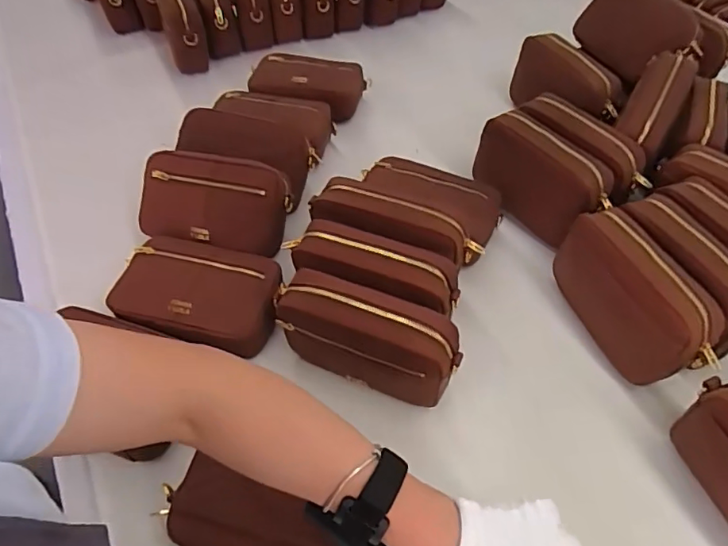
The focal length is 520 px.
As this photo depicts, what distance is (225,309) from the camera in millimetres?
618

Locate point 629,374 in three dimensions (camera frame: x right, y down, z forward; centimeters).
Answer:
(30.2, 11.5, 58.3)

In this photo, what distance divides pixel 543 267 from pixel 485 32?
0.67m

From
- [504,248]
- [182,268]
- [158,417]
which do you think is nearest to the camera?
[158,417]

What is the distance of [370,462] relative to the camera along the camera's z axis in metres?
0.37

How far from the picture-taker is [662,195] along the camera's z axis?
0.62 m

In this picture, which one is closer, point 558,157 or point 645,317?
point 645,317

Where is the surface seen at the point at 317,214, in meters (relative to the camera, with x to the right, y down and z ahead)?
(-0.056, -0.069, 0.617)

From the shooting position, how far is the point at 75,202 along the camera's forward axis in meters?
0.84

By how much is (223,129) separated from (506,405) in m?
0.53

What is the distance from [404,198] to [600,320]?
10.84 inches

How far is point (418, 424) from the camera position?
0.56m

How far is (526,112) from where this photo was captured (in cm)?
73.6

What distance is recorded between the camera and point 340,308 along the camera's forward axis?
1.727 feet

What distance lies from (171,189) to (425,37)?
65.1 centimetres

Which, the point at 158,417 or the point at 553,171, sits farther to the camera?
the point at 553,171

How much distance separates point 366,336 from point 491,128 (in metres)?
0.38

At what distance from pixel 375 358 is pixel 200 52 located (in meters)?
0.70

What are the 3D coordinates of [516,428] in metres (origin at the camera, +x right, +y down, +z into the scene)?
(0.159, 0.162, 0.536)

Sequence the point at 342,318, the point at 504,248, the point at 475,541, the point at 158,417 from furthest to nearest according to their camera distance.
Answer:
the point at 504,248, the point at 342,318, the point at 475,541, the point at 158,417

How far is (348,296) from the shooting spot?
0.54 metres

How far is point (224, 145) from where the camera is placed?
0.75m

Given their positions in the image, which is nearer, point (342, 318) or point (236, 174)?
point (342, 318)
